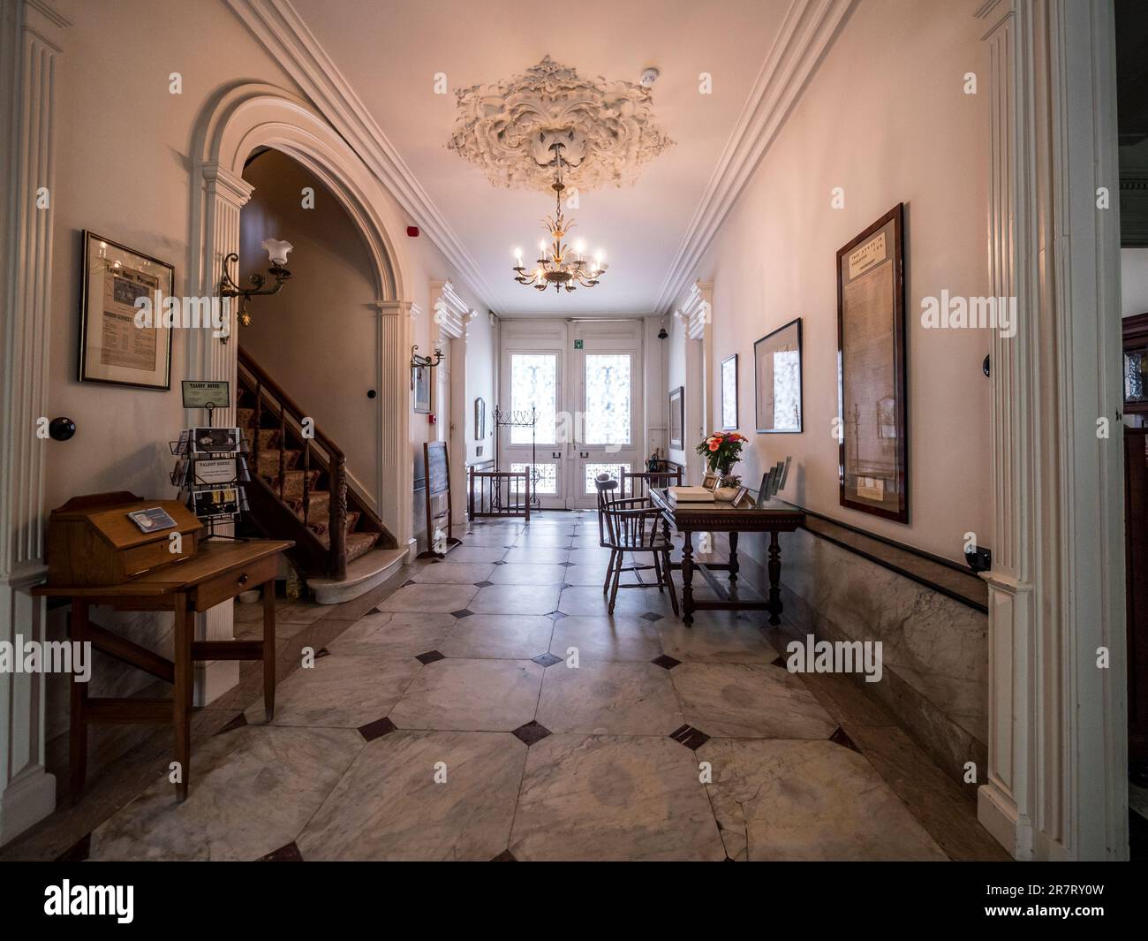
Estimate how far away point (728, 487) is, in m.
3.757
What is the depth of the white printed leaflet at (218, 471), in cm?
218.0
